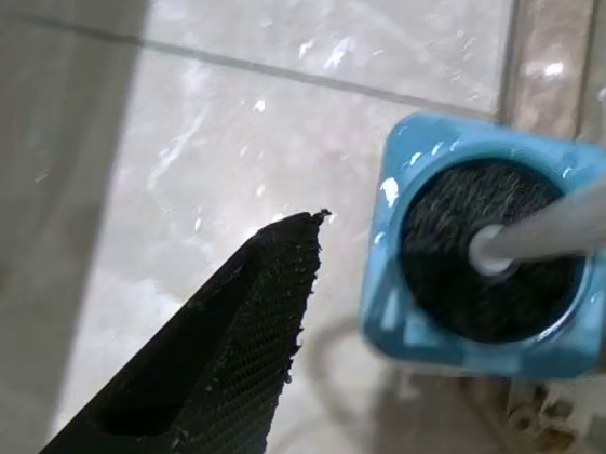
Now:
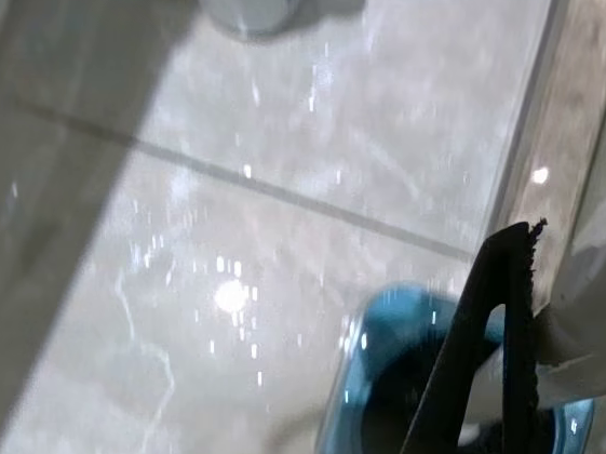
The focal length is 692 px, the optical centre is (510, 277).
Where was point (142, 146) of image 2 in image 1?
[149, 44]
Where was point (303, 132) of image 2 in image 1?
[303, 10]
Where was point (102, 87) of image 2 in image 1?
out of view
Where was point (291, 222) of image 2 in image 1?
[306, 102]
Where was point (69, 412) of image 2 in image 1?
[129, 309]
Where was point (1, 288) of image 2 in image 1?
[44, 200]
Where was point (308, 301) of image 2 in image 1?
[335, 178]
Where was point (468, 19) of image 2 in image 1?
out of view
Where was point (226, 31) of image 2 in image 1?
out of view
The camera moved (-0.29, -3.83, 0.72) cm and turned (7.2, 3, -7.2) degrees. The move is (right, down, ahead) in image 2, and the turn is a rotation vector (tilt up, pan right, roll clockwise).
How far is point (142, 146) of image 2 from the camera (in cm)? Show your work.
Match in image 1: (149, 44)
Lens distortion: small
Corrected for the turn = (149, 44) rotated by (-7.2, -3, 7.2) degrees = (143, 88)
Shift in y = 88 − 146 = -58 px
Pixels from centre = 88 − 277 = -189 px
Depth = (focal length × move down − pixels from centre × move ahead) / shift = (692 × (-3.83) − (-189) × 0.72) / (-58) = (-2650.36 − (-136.08)) / (-58) = -2514.28 / (-58) = 43.3 cm
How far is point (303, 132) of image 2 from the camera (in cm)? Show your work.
Match in image 1: (303, 10)
Lens distortion: small
Corrected for the turn = (303, 10) rotated by (-7.2, -3, 7.2) degrees = (302, 77)
Shift in y = 77 − 132 = -55 px
Pixels from centre = 77 − 277 = -200 px
Depth = (focal length × move down − pixels from centre × move ahead) / shift = (692 × (-3.83) − (-200) × 0.72) / (-55) = (-2650.36 − (-144)) / (-55) = -2506.36 / (-55) = 45.6 cm
